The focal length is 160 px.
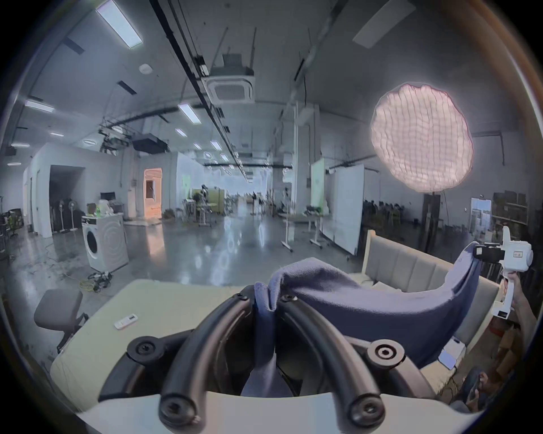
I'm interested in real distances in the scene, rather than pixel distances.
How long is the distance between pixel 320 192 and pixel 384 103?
135.82 inches

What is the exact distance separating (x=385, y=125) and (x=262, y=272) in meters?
2.31

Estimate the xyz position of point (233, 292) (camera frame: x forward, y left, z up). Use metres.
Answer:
(0.993, 0.261, -0.510)

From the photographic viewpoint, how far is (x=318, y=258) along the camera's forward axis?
2.85 meters

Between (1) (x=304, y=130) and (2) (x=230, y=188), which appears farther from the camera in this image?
(2) (x=230, y=188)

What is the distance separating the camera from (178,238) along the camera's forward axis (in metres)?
3.75

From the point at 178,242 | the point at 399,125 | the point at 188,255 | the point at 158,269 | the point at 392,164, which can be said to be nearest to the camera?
the point at 399,125

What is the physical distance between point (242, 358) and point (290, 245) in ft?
11.91

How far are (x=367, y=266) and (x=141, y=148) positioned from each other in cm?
783.9

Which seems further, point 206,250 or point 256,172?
point 256,172

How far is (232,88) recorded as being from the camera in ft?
7.93

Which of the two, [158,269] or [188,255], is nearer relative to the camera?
[158,269]

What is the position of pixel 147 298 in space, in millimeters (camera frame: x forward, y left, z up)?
(753, 810, -528)

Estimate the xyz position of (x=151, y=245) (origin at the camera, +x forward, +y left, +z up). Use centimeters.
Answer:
(296.5, 274.3, -64.4)

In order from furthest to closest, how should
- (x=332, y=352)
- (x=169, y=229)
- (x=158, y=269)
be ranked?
(x=169, y=229) → (x=158, y=269) → (x=332, y=352)

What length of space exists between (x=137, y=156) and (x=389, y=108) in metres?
8.21

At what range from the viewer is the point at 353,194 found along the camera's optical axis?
292.9cm

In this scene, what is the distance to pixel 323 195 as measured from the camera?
4.04 m

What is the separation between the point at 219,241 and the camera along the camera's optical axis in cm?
377.5

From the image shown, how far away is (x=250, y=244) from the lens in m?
3.65

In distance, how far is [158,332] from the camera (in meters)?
0.52

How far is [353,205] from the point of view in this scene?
292.3cm

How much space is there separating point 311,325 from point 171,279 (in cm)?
240.5
